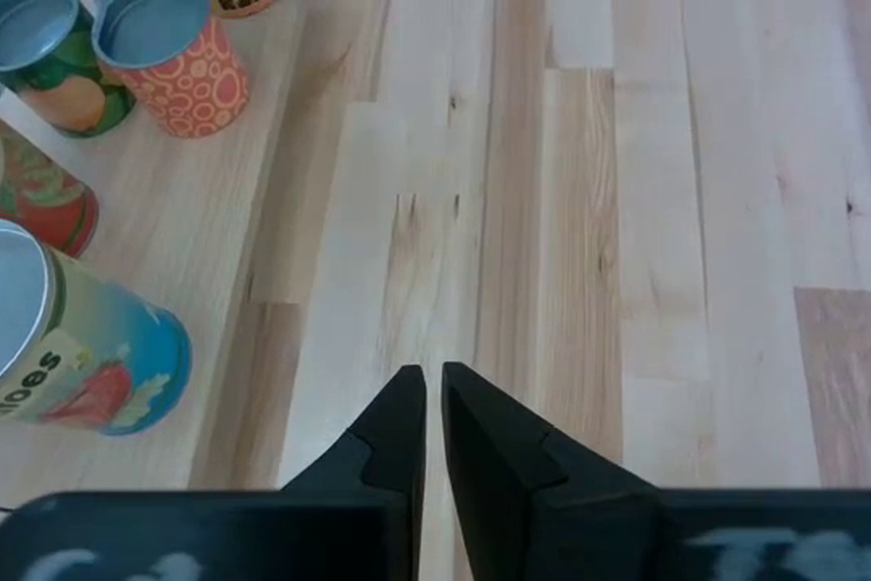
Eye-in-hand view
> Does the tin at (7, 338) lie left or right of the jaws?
left
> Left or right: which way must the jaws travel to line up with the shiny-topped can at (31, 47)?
left
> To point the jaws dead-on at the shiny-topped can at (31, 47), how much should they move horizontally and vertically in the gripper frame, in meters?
left: 0.203 meters, up: 0.087 meters
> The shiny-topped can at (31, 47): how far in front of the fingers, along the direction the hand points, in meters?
0.214 meters
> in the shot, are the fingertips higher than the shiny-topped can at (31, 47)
no
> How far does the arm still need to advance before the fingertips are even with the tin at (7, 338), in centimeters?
6.2 centimeters
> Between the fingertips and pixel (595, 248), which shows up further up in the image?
pixel (595, 248)
